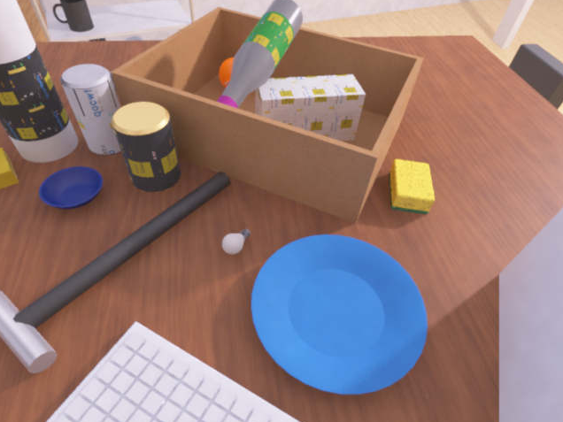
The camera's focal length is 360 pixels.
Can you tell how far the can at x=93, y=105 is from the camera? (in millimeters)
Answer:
About 531 millimetres.
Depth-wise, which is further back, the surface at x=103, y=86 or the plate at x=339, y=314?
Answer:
The surface at x=103, y=86.
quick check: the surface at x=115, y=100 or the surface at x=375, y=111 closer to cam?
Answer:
The surface at x=115, y=100.
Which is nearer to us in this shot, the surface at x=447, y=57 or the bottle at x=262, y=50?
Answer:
The bottle at x=262, y=50.
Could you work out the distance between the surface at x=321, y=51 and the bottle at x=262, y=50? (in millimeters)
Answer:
About 183 millimetres.
